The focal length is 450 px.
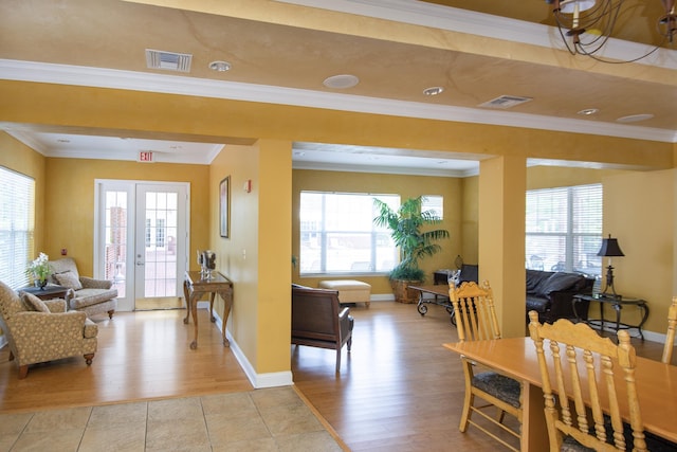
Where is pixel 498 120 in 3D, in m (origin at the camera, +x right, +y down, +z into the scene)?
(1.64, -1.08, 4.63)

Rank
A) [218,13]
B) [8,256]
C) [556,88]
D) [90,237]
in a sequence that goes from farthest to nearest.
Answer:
[90,237]
[8,256]
[556,88]
[218,13]

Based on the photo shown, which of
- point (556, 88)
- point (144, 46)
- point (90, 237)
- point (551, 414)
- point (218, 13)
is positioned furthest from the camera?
point (90, 237)

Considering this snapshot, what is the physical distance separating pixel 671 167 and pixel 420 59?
4256mm

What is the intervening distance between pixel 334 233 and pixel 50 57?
20.5ft

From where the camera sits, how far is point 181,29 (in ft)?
8.82

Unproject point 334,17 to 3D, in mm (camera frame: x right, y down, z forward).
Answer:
(-22, -1248, 2707)

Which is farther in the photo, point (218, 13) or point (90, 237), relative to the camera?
point (90, 237)

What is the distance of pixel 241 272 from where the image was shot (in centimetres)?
478

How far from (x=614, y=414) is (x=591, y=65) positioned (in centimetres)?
261

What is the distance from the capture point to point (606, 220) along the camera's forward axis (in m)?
6.40

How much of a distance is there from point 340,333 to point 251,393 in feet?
3.46

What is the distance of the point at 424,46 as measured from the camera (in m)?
2.91

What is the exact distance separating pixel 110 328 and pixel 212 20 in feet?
16.9

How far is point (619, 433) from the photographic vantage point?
1724 millimetres

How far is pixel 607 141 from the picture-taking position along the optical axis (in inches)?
202

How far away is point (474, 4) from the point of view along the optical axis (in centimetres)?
285

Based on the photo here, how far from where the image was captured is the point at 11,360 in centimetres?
466

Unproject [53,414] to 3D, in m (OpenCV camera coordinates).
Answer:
(-2.10, 1.39, 3.33)

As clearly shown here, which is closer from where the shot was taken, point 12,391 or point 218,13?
point 218,13

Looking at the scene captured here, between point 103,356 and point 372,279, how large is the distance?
5315mm

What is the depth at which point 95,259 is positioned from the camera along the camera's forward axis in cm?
739

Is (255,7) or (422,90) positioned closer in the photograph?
(255,7)
